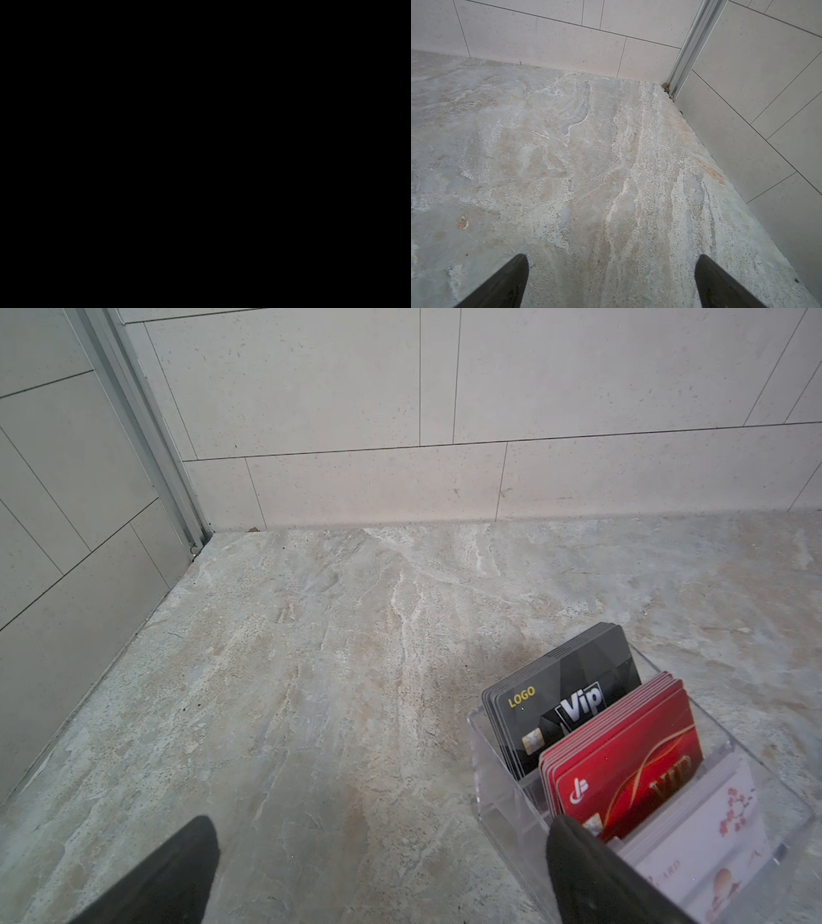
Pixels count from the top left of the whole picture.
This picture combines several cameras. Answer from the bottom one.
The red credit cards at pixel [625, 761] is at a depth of fifteen centimetres.
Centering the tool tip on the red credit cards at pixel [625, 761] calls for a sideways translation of eleven centimetres right.
